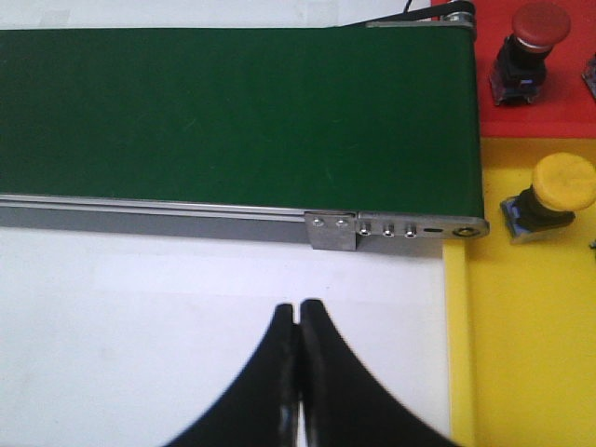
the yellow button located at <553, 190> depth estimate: 27.4 centimeters
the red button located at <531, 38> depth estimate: 31.9 centimeters
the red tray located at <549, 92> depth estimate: 38.6 centimeters
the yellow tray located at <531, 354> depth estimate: 31.4 centimeters
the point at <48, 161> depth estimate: 33.2 centimeters
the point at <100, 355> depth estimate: 34.8 centimeters
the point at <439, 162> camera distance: 30.0 centimeters
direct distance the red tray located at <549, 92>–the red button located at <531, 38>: 8.6 centimeters
